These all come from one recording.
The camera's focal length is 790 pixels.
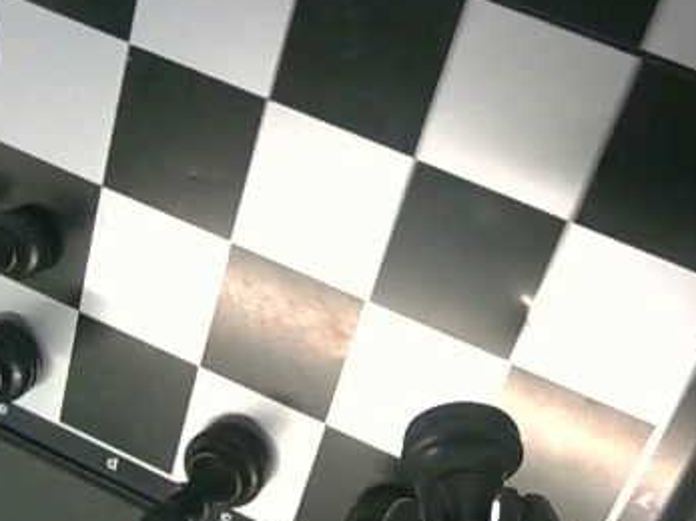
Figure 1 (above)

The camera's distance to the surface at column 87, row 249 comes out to 18.2 centimeters.
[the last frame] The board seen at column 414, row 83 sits 14.5 centimeters from the camera.
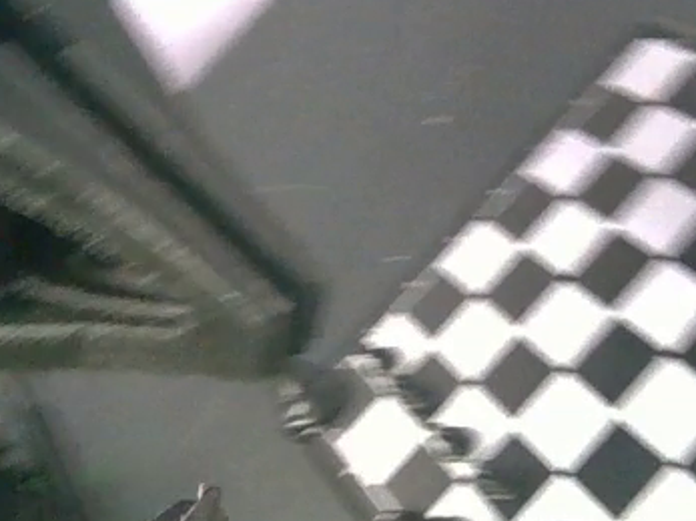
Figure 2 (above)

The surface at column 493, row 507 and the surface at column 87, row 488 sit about 28.1 centimeters from each other.
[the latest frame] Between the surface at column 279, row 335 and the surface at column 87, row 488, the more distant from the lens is the surface at column 87, row 488.
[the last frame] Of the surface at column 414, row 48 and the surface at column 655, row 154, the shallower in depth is the surface at column 655, row 154.
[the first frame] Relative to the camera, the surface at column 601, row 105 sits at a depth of 13.4 centimeters.
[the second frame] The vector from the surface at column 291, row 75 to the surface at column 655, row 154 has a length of 32.2 centimeters.
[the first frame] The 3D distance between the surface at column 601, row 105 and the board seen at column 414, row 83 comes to 3.4 centimeters.
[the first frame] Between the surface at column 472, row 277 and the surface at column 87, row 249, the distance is 8.7 centimeters.
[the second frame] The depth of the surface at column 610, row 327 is 32.1 centimeters.
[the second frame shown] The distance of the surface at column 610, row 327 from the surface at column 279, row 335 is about 22.9 centimeters.
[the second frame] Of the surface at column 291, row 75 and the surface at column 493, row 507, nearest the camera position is the surface at column 493, row 507.
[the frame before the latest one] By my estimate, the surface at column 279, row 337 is 17.1 centimeters from the camera.
